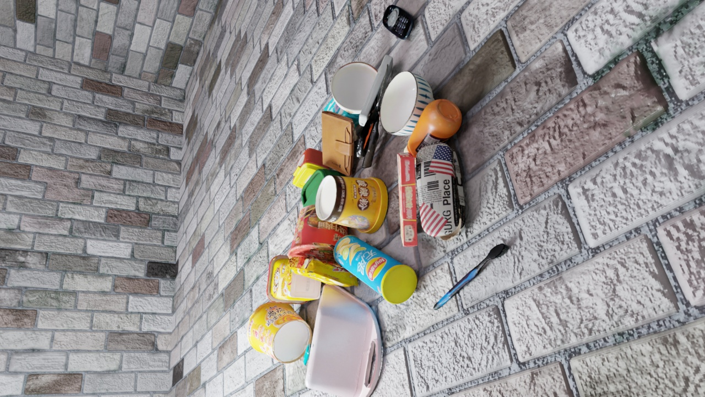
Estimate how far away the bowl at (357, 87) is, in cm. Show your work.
Opposite edges: (362, 62), (343, 109)
Real size ≈ 11.3 cm
Size in the image = √((362 - 343)² + (109 - 62)²) = 51 px
Focal length ≈ 510 px
Distance from the camera = focal length · real size / size in the image = 510 · 11.3 / 51 = 113.0 cm
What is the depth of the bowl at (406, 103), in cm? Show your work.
Opposite edges: (421, 76), (385, 130)
Real size ≈ 12.0 cm
Size in the image = √((421 - 385)² + (130 - 76)²) = 65 px
Distance from the camera = focal length · real size / size in the image = 510 · 12.0 / 65 = 94.2 cm
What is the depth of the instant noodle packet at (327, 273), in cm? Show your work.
Opposite edges: (289, 264), (357, 278)
Real size ≈ 14.8 cm
Size in the image = √((357 - 289)² + (278 - 264)²) = 69 px
Distance from the camera = focal length · real size / size in the image = 510 · 14.8 / 69 = 109.4 cm
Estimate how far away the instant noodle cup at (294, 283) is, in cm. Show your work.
Opposite edges: (267, 283), (321, 283)
Real size ≈ 13.1 cm
Size in the image = 321 - 267 = 54 px
Distance from the camera = focal length · real size / size in the image = 510 · 13.1 / 54 = 123.7 cm
